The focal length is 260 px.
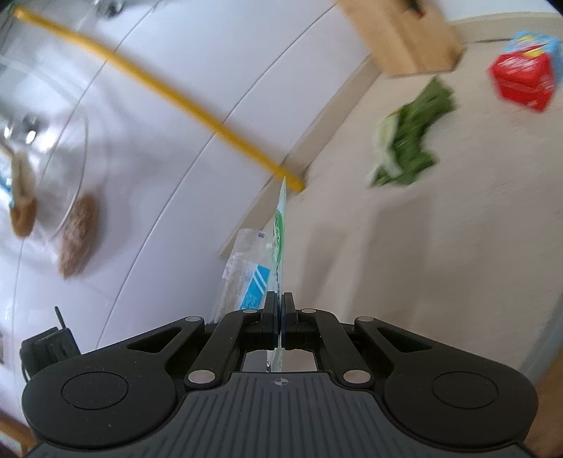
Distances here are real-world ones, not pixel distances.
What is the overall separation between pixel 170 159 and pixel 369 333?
42.0cm

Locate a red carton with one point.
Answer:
[524, 81]

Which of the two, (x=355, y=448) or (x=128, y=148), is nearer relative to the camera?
(x=355, y=448)

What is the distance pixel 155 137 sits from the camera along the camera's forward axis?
14.89 inches

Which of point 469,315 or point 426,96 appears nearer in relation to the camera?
point 469,315

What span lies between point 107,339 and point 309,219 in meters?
0.520

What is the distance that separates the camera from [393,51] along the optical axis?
0.320 meters

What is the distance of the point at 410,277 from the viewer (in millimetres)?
205

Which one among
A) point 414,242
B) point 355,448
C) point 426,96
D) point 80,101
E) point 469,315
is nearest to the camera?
point 355,448

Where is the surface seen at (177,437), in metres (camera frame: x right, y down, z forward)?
(-0.018, 0.035, 0.034)

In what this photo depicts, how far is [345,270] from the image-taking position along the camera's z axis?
0.272 meters

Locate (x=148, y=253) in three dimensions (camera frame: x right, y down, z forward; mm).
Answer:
(-247, 27, 446)

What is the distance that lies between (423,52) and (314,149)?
26.2 cm

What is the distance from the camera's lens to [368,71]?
42.7 cm

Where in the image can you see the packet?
[279, 233]

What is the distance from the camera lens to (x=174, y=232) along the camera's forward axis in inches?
17.68

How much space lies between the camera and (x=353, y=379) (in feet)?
0.178

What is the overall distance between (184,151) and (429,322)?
1.368 ft

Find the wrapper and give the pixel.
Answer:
(246, 278)

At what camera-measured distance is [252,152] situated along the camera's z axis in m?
0.417
